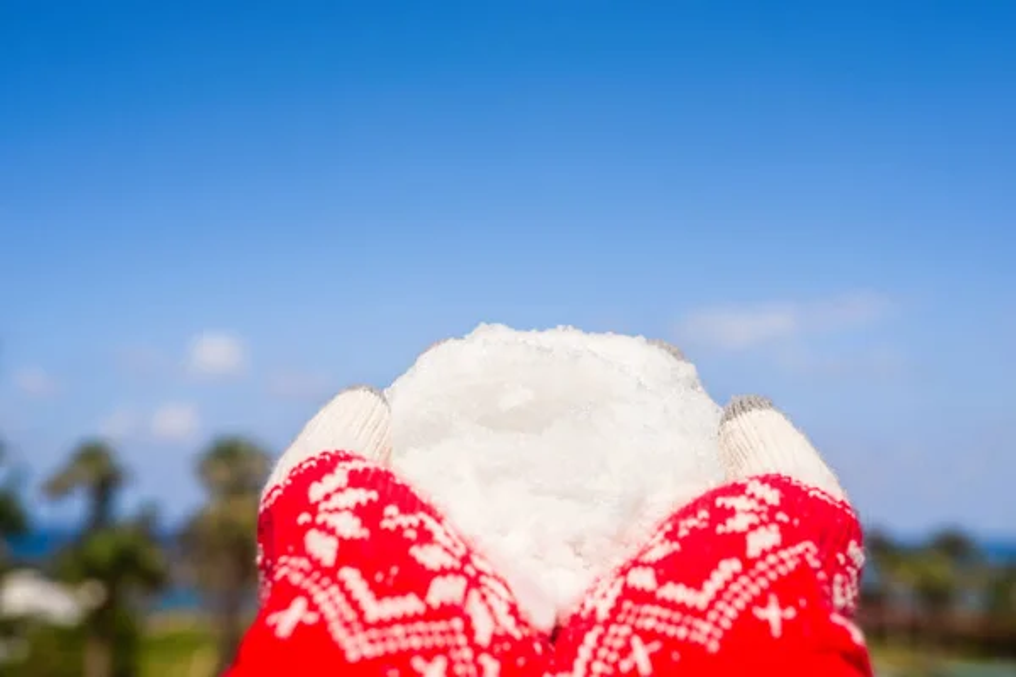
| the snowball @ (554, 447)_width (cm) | 10.0 |
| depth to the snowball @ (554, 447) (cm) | 52.0 |
